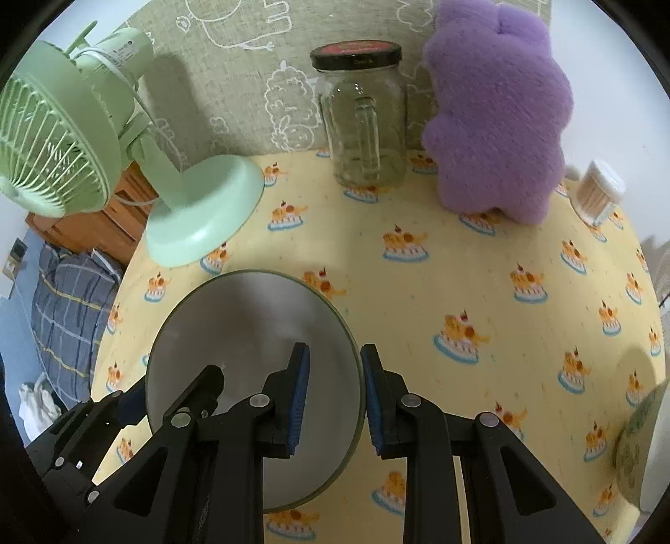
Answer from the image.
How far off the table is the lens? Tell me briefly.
The camera is at 0.179 m.
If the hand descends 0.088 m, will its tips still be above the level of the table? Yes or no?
No
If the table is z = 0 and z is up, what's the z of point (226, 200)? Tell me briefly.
It's 0.018 m up.
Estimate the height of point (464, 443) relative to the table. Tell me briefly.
Its height is 0.095 m.
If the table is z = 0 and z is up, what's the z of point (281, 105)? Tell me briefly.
It's 0.063 m up.
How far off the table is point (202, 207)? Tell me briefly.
Its height is 0.019 m.
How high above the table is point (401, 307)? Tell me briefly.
It's 0.000 m up.
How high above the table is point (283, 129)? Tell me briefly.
It's 0.029 m up.
